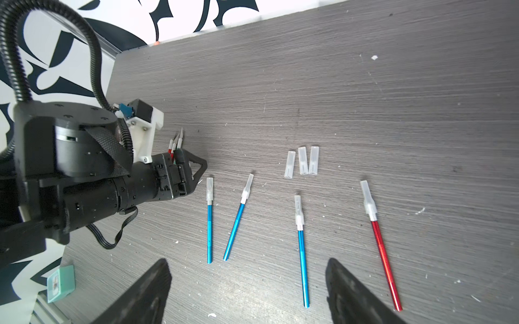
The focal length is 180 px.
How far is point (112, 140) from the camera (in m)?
0.174
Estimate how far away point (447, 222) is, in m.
0.213
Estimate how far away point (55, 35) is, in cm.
52.3
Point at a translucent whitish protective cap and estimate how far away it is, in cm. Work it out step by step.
Pixel: (290, 159)
Opposite edges: (288, 178), (292, 151)
Size in the image = √((292 − 288)² + (178 − 151)²) = 27 px
Actual size ≈ 4.5 cm
Depth = focal length × actual size ÷ size in the image = 180 × 4.5 ÷ 27 = 30.0 cm
